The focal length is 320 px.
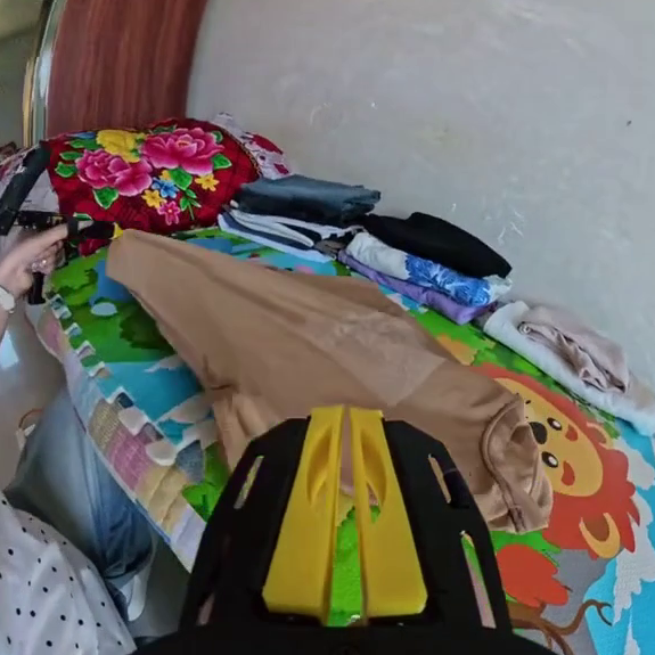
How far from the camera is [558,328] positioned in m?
0.609

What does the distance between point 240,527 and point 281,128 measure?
4.834ft

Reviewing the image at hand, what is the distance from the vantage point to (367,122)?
1.045m

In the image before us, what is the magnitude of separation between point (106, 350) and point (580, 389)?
918 mm

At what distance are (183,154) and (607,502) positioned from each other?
139.2 centimetres

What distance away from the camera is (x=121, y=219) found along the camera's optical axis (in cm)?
75.3

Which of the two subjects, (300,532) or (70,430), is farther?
(70,430)

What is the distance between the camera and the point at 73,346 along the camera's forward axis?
0.456m

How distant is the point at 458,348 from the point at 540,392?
19.2 cm

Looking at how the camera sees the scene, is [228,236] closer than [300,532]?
No

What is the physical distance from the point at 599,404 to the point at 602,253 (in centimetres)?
49.7

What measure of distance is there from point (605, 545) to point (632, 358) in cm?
82.1

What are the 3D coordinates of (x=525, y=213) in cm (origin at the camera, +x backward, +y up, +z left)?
(-85.9, 37.9, -58.3)

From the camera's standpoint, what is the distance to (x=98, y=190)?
28.82 inches

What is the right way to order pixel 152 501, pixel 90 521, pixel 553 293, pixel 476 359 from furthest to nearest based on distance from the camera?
pixel 553 293 → pixel 476 359 → pixel 90 521 → pixel 152 501

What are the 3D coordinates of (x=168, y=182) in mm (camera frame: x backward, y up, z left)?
(-894, 461, 477)

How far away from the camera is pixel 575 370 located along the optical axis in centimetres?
57.1

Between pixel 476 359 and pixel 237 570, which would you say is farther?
pixel 476 359

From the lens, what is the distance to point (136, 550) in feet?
1.841

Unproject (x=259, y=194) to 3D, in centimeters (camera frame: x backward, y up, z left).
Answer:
(-90.0, 38.7, 19.4)

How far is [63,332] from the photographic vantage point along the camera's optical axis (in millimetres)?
484

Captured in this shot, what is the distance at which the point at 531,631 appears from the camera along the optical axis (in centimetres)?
17.0

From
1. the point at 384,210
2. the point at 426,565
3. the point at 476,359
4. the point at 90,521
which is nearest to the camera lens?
the point at 426,565
